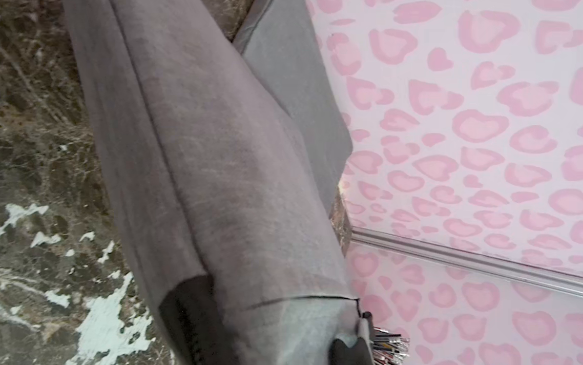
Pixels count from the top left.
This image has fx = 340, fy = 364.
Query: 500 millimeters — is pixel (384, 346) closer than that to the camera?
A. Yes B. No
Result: B.
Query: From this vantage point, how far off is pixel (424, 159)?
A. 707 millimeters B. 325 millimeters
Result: A.
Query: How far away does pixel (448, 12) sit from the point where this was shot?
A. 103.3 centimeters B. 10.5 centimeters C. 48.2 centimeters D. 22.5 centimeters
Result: C.
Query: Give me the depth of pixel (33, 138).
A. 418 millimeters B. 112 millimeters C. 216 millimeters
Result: C.
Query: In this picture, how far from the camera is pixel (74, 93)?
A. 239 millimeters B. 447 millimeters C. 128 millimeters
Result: A.
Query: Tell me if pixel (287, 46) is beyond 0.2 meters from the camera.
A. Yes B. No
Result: A.
